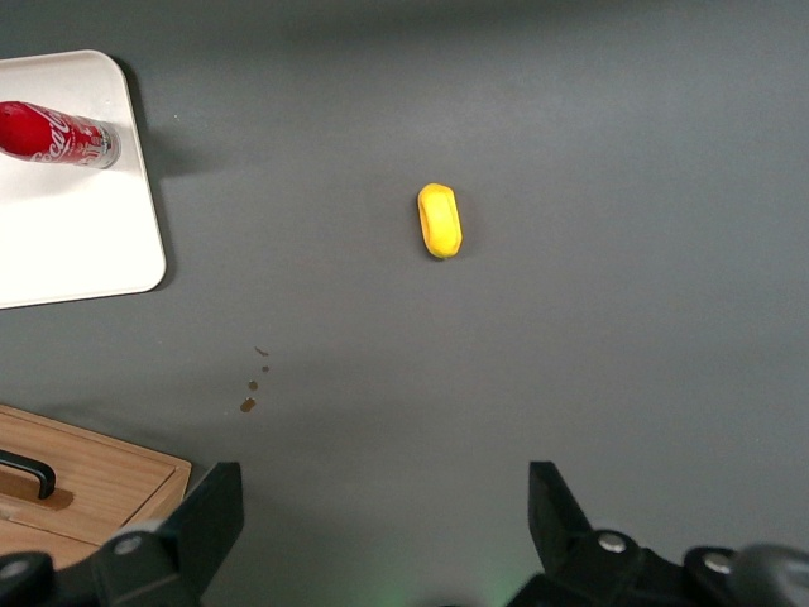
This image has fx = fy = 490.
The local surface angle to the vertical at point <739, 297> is 90°.
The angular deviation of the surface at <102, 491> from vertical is 1°.
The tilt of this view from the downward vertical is 12°.
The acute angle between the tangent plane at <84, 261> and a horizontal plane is 1°.
